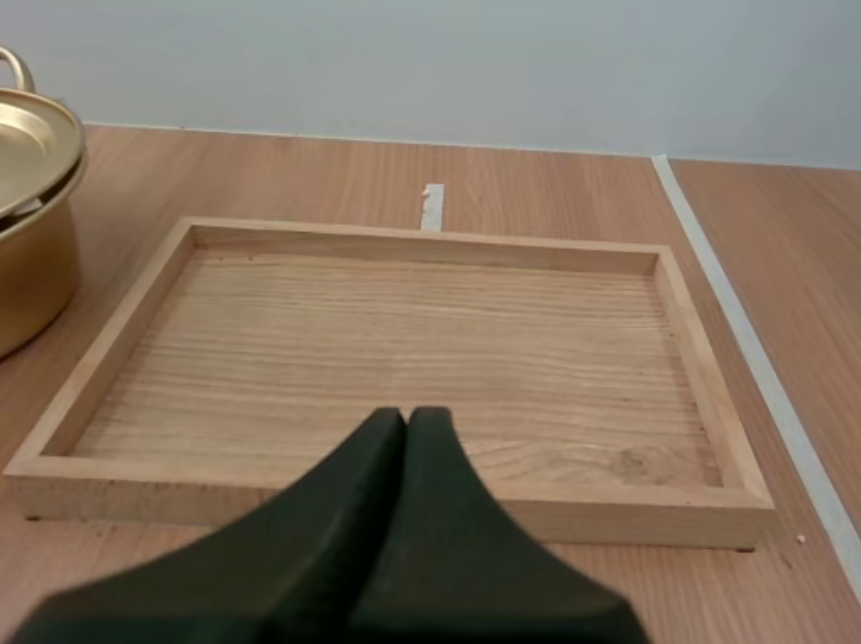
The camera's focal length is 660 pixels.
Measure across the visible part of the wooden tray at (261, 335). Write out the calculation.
Actual size ~ 25.9 cm
Opposite edges: (76, 365), (727, 396)
Size in the image = sqrt((727 - 76)**2 + (396 - 365)**2) = 652 px
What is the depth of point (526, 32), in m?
0.437
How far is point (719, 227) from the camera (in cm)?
41.7
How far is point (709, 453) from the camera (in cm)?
26.2
